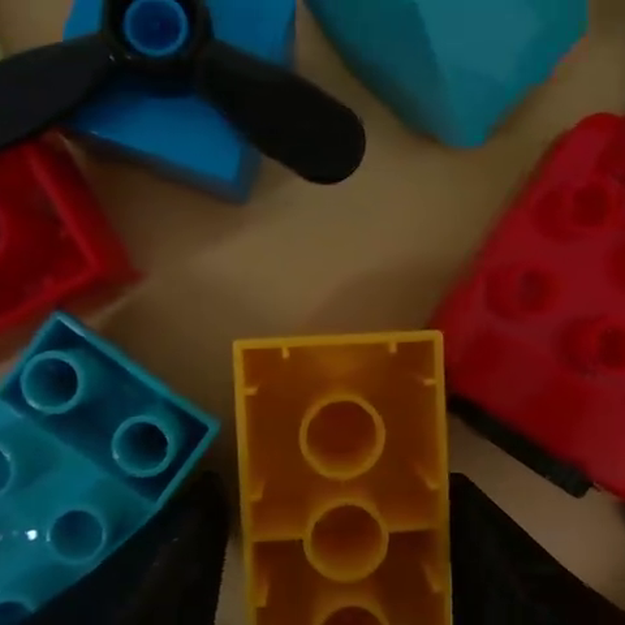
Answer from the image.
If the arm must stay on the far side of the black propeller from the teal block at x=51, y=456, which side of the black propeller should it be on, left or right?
right
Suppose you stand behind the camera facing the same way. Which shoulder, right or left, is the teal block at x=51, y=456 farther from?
right
